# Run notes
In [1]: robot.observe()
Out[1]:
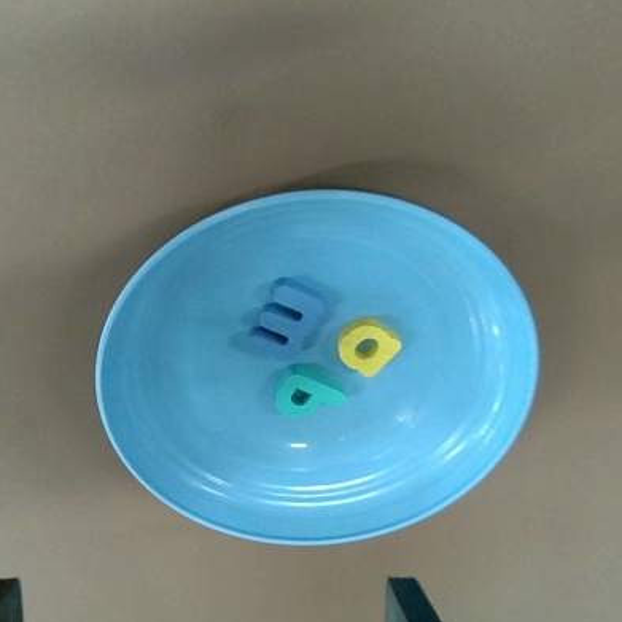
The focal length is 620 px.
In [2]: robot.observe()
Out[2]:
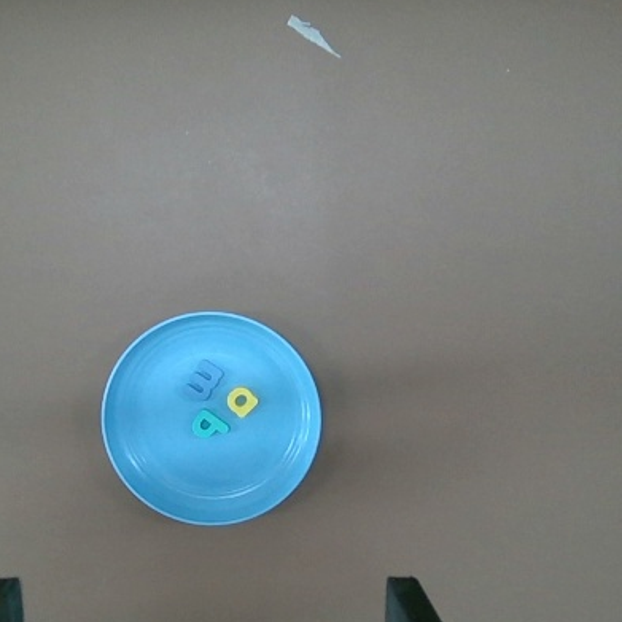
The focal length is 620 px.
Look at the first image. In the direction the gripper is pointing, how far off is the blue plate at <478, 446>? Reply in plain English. 14 cm along the approach axis.
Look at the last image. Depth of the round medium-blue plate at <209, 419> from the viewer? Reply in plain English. It's 57 cm away.
